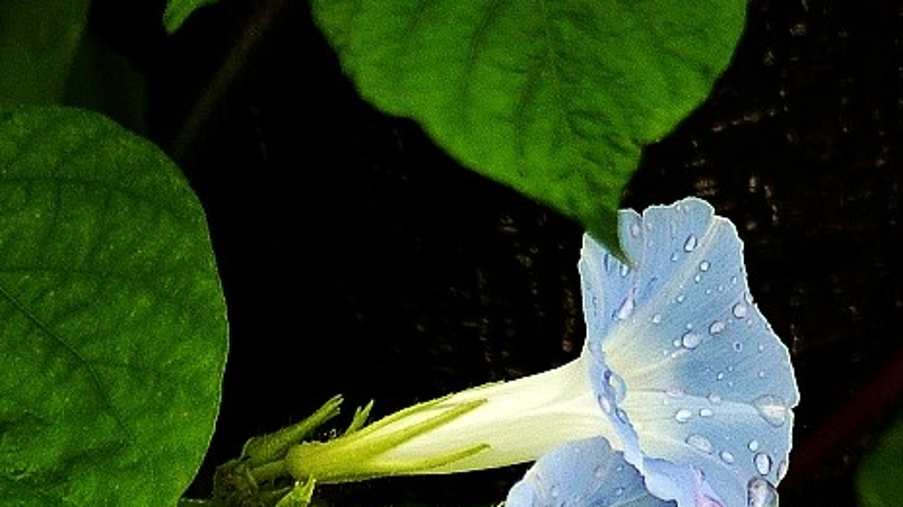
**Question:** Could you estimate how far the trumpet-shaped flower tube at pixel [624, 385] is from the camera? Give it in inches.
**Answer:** 9.7 inches, roughly.

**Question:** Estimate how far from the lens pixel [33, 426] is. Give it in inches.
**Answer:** I'd estimate 9.6 inches.

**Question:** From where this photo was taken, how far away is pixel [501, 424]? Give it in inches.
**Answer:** Looks like 10.2 inches.

